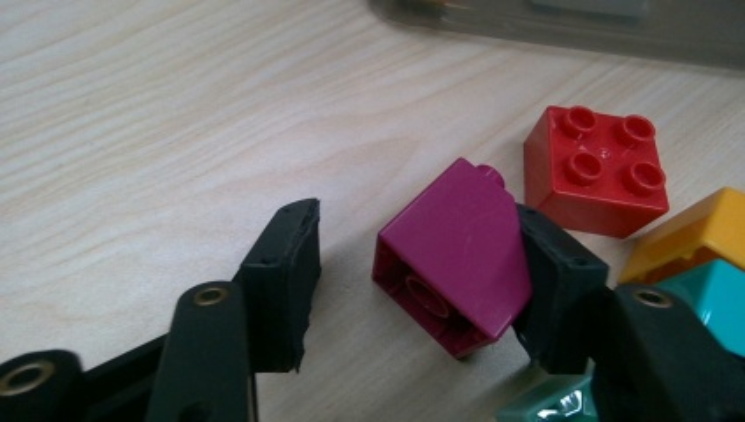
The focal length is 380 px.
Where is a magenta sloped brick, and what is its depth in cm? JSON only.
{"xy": [452, 255], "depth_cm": 7.6}
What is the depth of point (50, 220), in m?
0.11
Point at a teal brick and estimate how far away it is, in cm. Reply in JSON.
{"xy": [712, 294], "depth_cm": 7.8}
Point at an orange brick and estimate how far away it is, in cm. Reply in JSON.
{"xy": [694, 232], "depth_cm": 8.9}
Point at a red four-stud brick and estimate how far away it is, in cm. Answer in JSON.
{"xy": [596, 176], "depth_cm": 10.1}
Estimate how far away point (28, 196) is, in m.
0.12
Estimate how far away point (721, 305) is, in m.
0.08
